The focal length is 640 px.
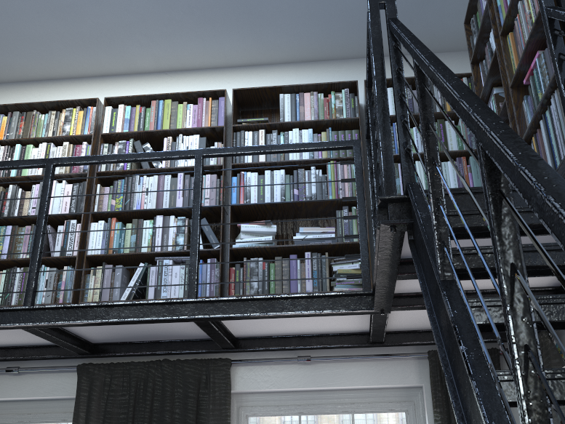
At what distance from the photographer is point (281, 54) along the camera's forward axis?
4.65 m

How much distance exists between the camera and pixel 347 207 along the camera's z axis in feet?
13.1

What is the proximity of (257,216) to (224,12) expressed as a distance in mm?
1368

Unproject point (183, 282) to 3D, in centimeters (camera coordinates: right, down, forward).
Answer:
(-59, 42, 393)

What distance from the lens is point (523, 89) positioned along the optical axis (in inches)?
111

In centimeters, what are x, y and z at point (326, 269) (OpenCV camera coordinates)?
(26, 34, 386)

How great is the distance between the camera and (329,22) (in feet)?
14.2

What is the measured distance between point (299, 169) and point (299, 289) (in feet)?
2.59

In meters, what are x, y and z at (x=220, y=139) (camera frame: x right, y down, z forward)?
(-0.43, -0.50, 4.43)

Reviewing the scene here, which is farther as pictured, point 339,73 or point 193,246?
point 339,73

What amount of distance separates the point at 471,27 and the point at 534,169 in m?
3.22

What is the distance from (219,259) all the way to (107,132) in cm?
118

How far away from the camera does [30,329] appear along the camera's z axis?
3.34 m

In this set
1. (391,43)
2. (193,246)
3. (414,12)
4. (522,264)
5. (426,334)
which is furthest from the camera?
(414,12)

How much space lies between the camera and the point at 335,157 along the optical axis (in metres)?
4.10

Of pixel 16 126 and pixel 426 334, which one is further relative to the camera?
pixel 16 126

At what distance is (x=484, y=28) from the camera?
131 inches

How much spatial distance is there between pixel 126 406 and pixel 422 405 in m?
1.75

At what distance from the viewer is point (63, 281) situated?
13.1 feet

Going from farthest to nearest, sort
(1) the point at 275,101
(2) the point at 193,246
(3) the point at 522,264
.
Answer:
(1) the point at 275,101 → (2) the point at 193,246 → (3) the point at 522,264

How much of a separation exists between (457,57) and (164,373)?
2949 millimetres

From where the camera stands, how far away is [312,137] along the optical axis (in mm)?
4190

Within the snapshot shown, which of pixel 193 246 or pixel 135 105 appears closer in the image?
pixel 193 246
